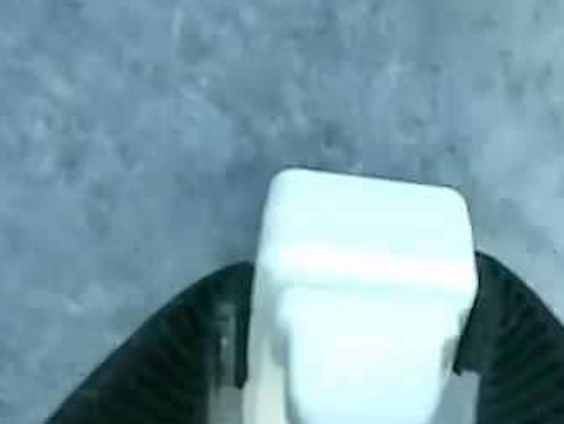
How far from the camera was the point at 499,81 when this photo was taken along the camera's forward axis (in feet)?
0.389

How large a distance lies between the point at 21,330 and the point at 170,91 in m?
0.052

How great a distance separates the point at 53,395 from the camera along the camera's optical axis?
0.150m

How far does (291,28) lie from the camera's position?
0.393 feet

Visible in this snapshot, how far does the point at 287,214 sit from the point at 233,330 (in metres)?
0.018

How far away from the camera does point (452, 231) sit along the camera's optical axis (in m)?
0.112

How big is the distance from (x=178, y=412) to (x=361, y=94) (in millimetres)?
55

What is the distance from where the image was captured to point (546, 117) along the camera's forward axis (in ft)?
0.393

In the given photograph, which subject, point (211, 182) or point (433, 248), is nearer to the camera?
point (433, 248)

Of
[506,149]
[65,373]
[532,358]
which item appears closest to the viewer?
[532,358]

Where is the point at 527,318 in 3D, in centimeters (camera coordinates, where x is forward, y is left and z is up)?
(10.8, -3.5, -1.5)

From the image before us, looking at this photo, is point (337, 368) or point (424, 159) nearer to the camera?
point (337, 368)

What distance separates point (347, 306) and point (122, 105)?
50mm

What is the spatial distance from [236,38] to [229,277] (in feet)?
0.125

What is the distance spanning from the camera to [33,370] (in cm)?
14.8

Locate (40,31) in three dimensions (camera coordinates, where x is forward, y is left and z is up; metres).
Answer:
(0.125, 0.038, 0.028)

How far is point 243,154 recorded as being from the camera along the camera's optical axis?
5.06 inches

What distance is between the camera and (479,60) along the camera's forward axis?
11.8 cm

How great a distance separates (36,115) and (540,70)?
3.21 inches

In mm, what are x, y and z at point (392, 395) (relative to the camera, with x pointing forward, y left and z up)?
(103, -15, -24)

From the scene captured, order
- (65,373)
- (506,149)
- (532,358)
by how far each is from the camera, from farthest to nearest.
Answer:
(65,373) → (506,149) → (532,358)

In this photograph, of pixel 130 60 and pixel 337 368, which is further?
pixel 130 60

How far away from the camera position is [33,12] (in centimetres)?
12.4
